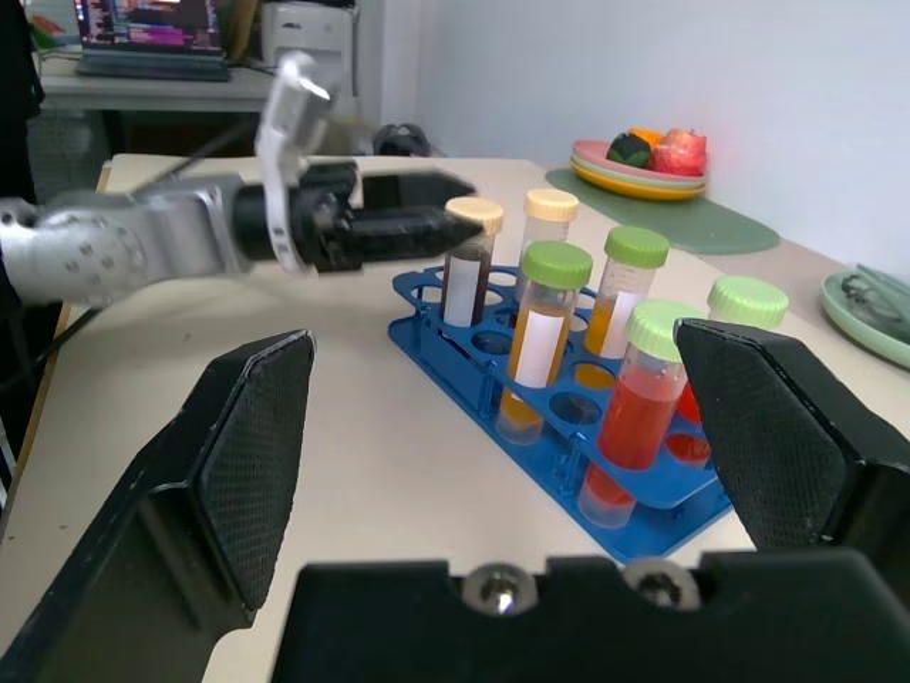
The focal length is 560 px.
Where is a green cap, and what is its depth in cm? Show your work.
Position in the image: (555, 263)
Edge pixels: (525, 256), (590, 273)
Apparent span = sqrt((590 - 525)^2 + (273 - 256)^2) = 67 px
Physical span ≈ 3.4 cm
Depth = focal length * physical span / apparent span = 560 * 3.4 / 67 = 28.4 cm
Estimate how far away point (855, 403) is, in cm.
6.8
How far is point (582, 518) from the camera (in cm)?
29.0
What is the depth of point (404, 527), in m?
0.281
